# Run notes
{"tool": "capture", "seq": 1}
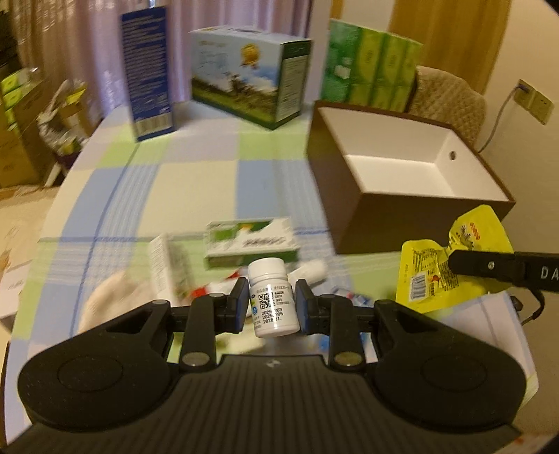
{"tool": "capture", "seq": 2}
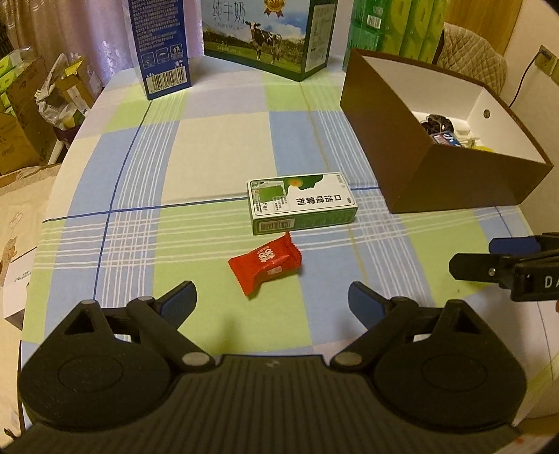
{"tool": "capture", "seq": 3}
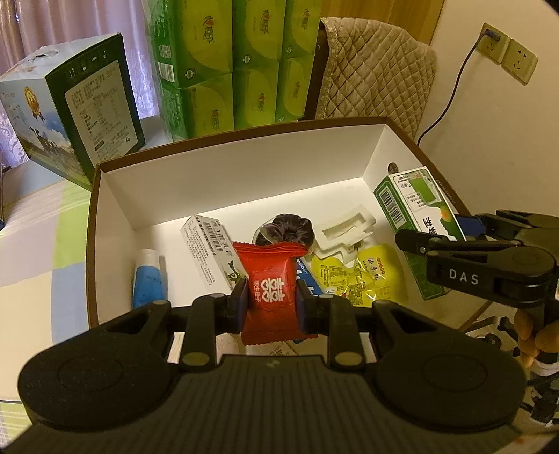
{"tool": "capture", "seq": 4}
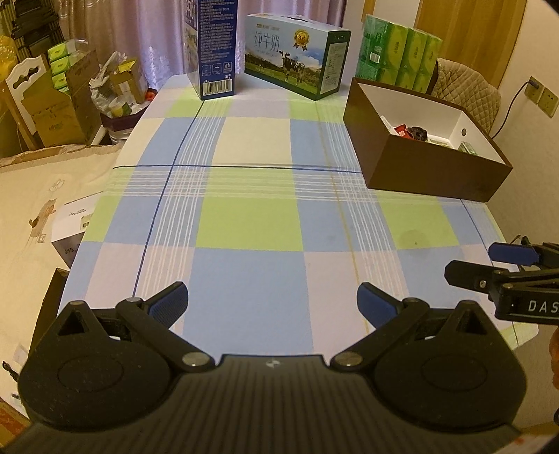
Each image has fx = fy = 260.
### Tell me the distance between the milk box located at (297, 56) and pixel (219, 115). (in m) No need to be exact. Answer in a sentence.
The straight-line distance between the milk box located at (297, 56) and pixel (219, 115) is 0.26 m.

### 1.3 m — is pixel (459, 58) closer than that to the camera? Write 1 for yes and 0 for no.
1

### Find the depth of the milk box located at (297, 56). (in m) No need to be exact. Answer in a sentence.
Along the camera's viewing axis, the milk box located at (297, 56) is 0.57 m out.

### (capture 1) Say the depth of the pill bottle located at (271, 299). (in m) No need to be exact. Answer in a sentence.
The pill bottle located at (271, 299) lies at roughly 0.13 m from the camera.

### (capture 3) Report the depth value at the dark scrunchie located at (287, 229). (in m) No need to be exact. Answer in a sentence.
The dark scrunchie located at (287, 229) lies at roughly 0.27 m from the camera.

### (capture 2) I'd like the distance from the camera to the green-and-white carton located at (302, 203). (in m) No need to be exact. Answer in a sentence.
The camera is separated from the green-and-white carton located at (302, 203) by 0.27 m.

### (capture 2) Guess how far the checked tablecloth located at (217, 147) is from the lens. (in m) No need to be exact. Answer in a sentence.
Seen from the camera, the checked tablecloth located at (217, 147) lies at a depth of 0.35 m.

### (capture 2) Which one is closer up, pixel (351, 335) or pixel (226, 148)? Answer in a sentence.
Checking pixel (351, 335) against pixel (226, 148), the one with less depth is pixel (351, 335).

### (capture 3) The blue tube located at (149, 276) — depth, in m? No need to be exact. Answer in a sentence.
The range from the camera to the blue tube located at (149, 276) is 0.24 m.

